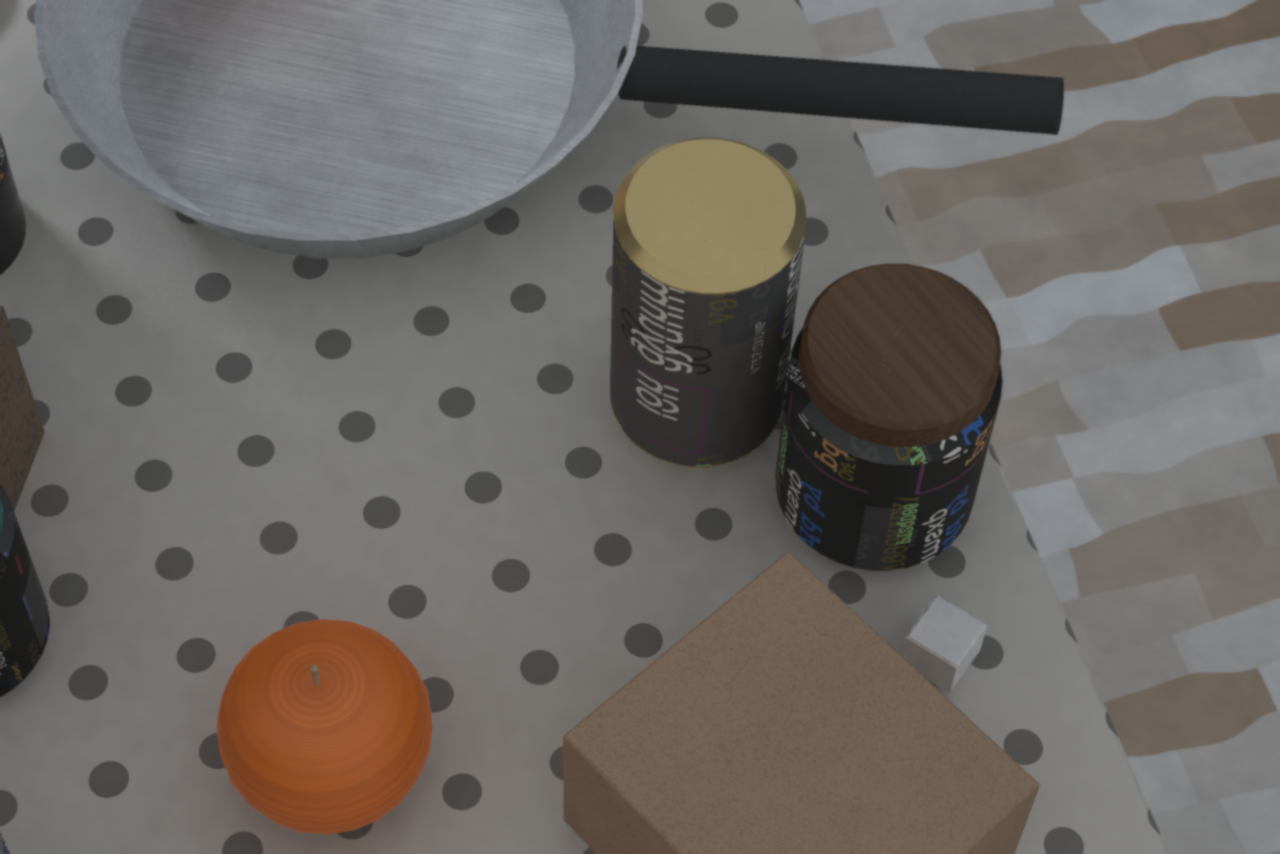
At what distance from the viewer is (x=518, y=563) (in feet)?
3.135

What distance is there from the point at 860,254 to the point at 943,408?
0.169m

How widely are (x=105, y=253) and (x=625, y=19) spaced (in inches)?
8.85

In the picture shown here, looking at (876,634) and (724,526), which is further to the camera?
(724,526)

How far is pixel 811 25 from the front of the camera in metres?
2.099

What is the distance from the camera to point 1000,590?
954mm

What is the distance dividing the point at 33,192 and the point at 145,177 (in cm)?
5.5

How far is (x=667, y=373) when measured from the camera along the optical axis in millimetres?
924

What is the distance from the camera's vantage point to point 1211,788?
1.756 meters

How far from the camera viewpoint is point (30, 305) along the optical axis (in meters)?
1.011

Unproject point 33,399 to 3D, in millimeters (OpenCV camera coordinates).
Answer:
(-222, -10, 960)

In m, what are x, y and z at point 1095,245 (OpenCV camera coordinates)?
(0.346, -0.138, 1.990)

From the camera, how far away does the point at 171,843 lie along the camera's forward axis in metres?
0.895

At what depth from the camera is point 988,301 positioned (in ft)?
6.433

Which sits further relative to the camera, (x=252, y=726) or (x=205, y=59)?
(x=205, y=59)

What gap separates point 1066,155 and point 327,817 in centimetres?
129.8

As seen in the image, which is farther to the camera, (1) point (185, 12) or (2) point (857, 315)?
(1) point (185, 12)
